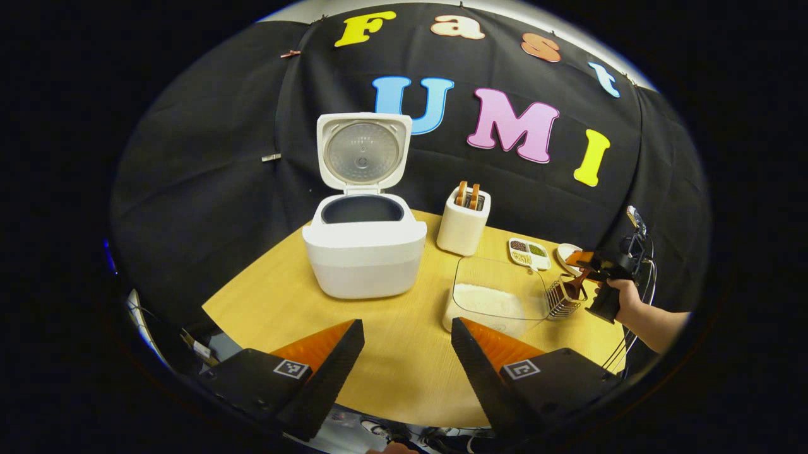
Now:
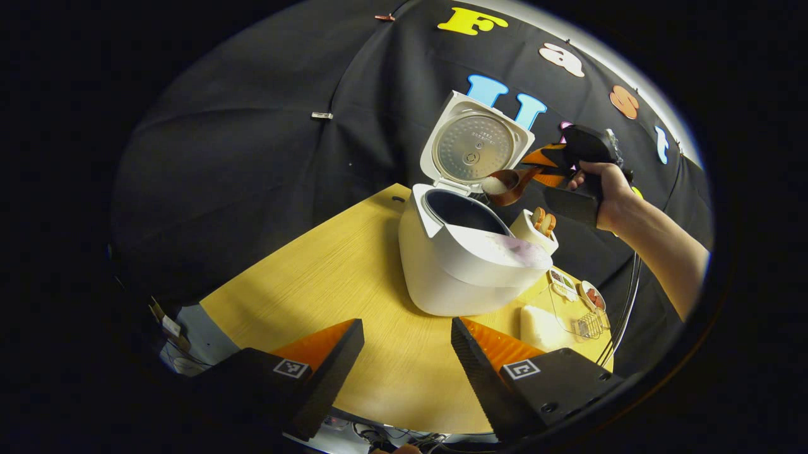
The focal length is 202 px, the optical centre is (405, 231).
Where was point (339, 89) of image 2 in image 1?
[277, 131]
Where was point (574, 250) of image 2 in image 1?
[548, 212]
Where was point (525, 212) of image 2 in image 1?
[455, 189]
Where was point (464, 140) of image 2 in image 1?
[347, 149]
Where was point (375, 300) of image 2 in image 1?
[303, 292]
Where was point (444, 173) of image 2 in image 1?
[348, 181]
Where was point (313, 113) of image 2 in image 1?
[263, 158]
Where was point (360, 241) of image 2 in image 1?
[302, 251]
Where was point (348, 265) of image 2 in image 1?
[289, 271]
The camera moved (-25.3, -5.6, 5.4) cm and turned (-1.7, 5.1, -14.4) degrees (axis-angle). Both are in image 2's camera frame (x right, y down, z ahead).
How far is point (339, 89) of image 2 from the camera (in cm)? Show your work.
Match in image 1: (277, 131)
Lens distortion: too large to triangulate
Depth: about 58.2 cm
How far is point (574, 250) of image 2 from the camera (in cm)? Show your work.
Match in image 1: (548, 212)
Lens distortion: too large to triangulate
Depth: about 70.7 cm
